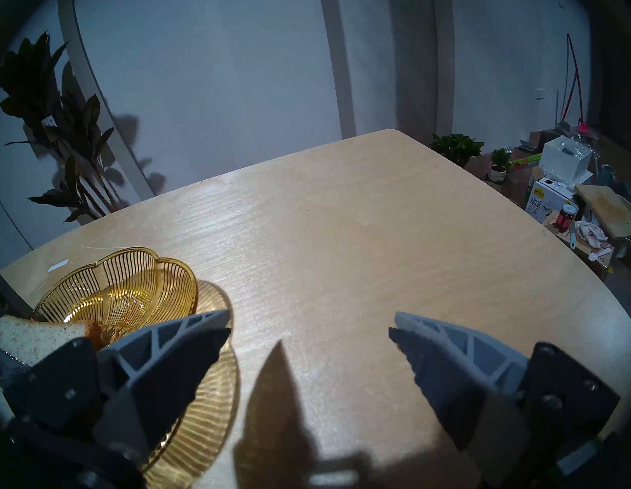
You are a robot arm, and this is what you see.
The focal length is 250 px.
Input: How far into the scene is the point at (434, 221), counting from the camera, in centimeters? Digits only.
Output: 20.2
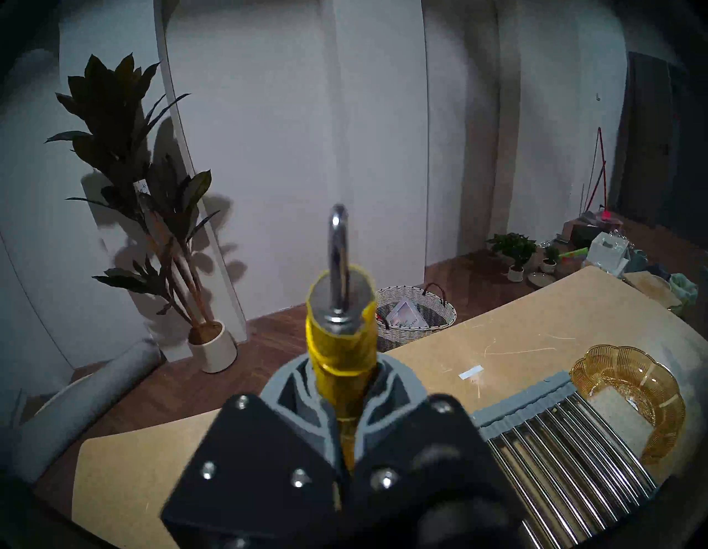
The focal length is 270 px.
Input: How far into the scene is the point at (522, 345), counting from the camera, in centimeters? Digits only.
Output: 45.0
